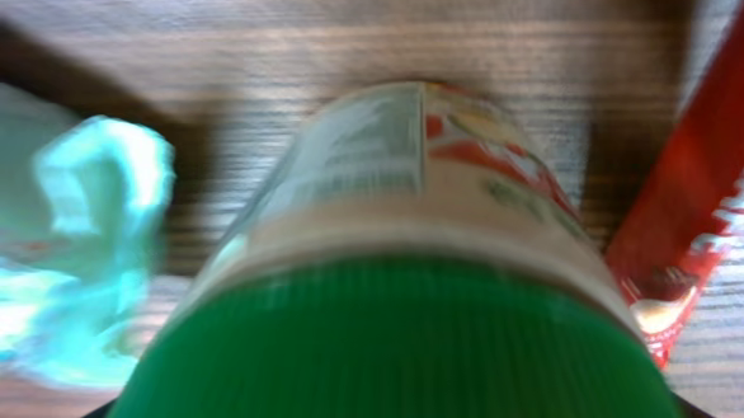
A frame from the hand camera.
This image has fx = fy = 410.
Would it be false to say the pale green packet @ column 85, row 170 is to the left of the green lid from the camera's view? no
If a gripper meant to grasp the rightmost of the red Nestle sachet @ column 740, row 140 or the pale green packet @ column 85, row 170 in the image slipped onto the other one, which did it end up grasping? the pale green packet
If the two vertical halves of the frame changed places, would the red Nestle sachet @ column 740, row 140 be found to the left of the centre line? yes
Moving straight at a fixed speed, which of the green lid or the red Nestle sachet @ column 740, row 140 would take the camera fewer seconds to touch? the green lid
